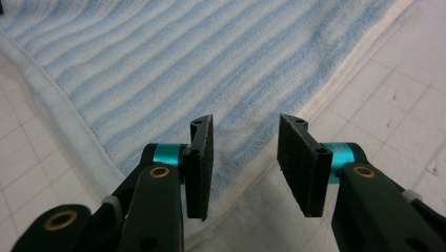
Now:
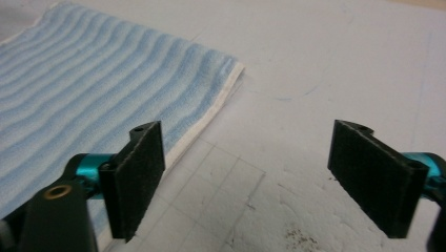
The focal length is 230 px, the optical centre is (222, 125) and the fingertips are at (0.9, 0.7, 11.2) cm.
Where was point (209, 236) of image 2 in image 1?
[404, 160]
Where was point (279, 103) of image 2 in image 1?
out of view
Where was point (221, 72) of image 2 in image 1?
out of view
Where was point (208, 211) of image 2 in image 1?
[398, 135]
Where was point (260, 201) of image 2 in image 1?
out of view
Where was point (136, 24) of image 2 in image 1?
out of view
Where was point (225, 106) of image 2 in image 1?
[401, 30]
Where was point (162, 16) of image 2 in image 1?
out of view
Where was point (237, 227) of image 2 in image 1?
[439, 156]
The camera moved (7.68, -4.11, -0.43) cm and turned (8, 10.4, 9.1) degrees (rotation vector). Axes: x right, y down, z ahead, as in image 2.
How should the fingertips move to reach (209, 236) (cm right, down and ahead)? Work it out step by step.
Same point in image 1: (404, 160)
Lens distortion: small
Without the rotation = (404, 160) rotated by (-8, -10.4, -9.1) degrees = (352, 164)
Shift in x = 352 - 209 = 143 px
Pixels from centre = 352 - 222 = 130 px
Depth = (focal length * move right - pixels from centre * move ahead) / shift = (230 * 7.68 - 130 * (-0.43)) / 143 = (1766.4 - (-55.9)) / 143 = 1822.3 / 143 = 12.7 cm
Right of the camera = (x - centre x) * depth / focal length = (209 - 222) * 12.7 / 230 = -0.7 cm
Down from the camera = (y - centre y) * depth / focal length = (236 - 125) * 12.7 / 230 = 6.1 cm
From the fingertips = (right, down, depth) - fingertips = (-0.7, 6.1, 12.7) - (0.9, 0.7, 11.2) = (-1.6, 5.4, 1.5) cm
Is that point where the fingertips would close? no
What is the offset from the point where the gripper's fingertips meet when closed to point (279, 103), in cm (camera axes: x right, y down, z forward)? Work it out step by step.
Same point in image 1: out of view, so can't triangulate
Estimated depth ~ 17.9 cm
Right of the camera = (x - centre x) * depth / focal length = (279 - 222) * 17.9 / 230 = 4.4 cm
Down from the camera = (y - centre y) * depth / focal length = (103 - 125) * 17.9 / 230 = -1.7 cm
From the fingertips = (right, down, depth) - fingertips = (4.4, -1.7, 17.9) - (0.9, 0.7, 11.2) = (3.5, -2.4, 6.7) cm
Is that point where the fingertips would close? no
